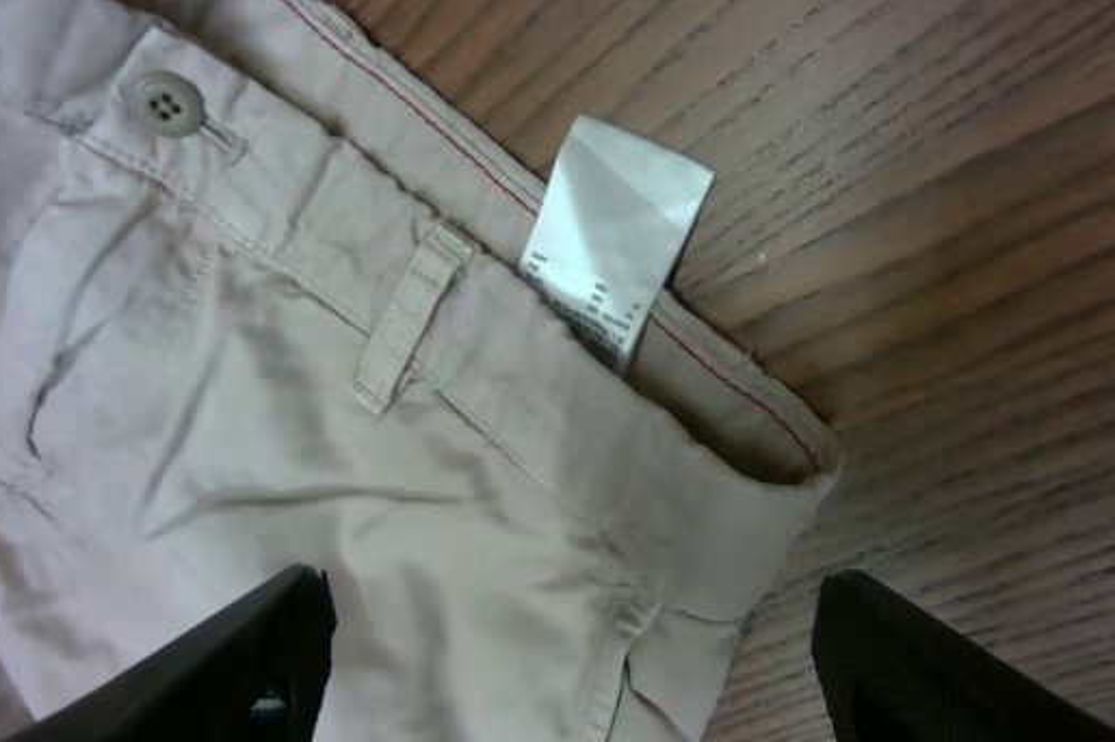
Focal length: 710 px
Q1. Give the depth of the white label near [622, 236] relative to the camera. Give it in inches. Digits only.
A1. 6.6

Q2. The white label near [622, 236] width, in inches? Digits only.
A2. 1.4

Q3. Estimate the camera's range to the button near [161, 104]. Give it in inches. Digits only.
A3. 7.1

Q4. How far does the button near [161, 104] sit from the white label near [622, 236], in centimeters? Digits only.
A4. 12.5

